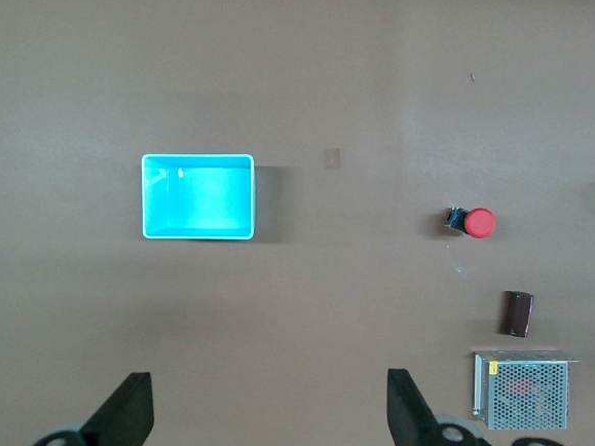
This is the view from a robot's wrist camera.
estimated depth of the spot at column 375, row 124 (cm): 57.3
Distance (the spot at column 227, row 162, the spot at column 206, row 333) (cm): 25.4
estimated depth of the spot at column 497, row 185 (cm): 57.3
the spot at column 227, row 162 camera range (cm): 54.6
distance from camera to the spot at column 332, row 174 (cm): 57.7
the spot at column 294, row 434 distance to camera (cm): 59.4
the spot at column 203, row 30 z distance from camera (cm): 57.1
